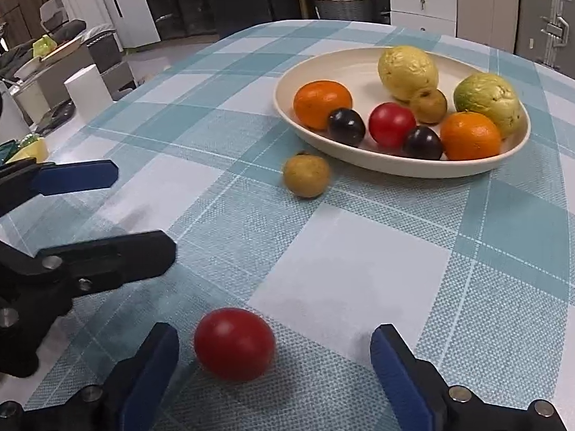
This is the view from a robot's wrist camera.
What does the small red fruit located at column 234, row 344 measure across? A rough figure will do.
~0.03 m.
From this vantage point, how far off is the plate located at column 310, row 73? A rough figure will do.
~0.28 m.
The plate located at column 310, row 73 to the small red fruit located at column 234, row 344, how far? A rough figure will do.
~0.27 m.
